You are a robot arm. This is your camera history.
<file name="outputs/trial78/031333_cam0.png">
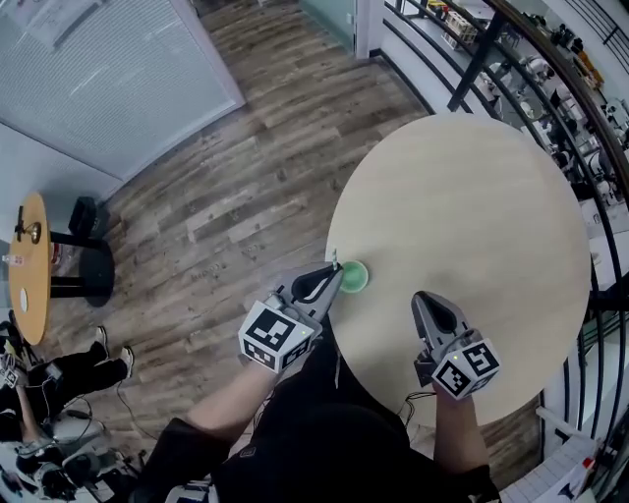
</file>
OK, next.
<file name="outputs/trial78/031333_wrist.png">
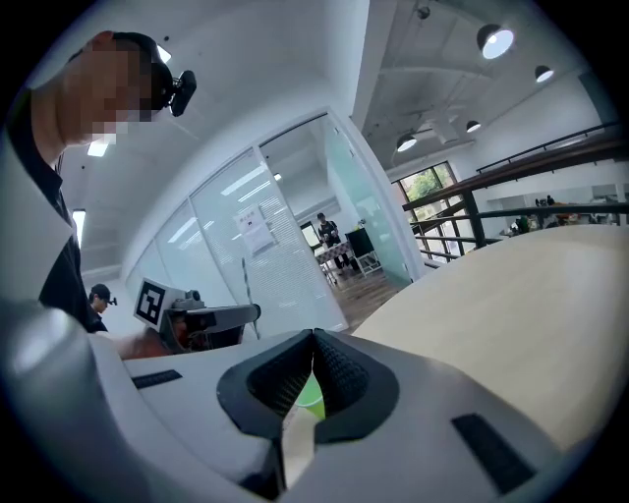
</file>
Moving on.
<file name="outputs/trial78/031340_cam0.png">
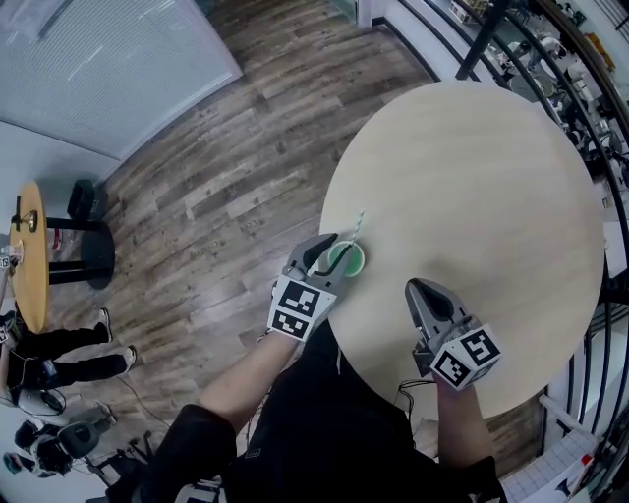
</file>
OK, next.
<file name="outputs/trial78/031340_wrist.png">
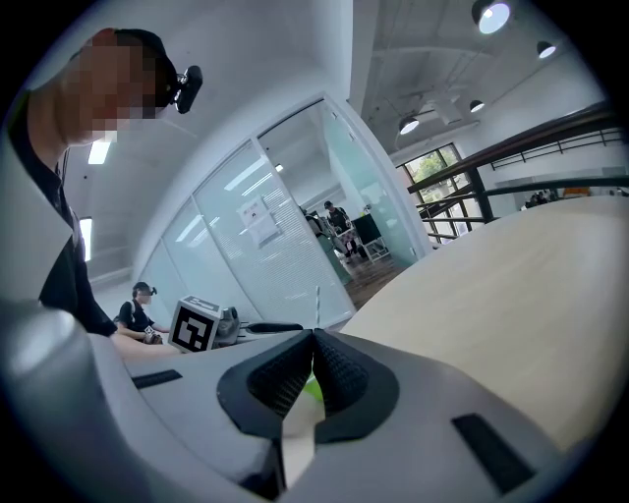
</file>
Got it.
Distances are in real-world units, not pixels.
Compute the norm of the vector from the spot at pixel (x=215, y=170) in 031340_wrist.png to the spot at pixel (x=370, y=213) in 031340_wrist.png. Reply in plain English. That's roughly 2.26 metres.
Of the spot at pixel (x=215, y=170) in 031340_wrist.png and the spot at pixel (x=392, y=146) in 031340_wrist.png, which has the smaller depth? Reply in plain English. Closer: the spot at pixel (x=215, y=170) in 031340_wrist.png
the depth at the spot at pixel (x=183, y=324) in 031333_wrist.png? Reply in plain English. Close to 0.15 metres.
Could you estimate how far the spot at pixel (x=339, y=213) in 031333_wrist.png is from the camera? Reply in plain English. It's 3.82 metres away.
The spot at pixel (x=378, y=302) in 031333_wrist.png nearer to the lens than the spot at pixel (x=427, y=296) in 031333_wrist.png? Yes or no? no
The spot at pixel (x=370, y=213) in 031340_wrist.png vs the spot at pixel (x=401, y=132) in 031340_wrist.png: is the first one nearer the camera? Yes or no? yes
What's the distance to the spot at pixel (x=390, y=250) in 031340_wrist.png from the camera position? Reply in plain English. Around 2.25 metres.
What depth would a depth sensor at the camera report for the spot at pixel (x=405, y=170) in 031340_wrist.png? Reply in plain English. 4.36 metres from the camera.
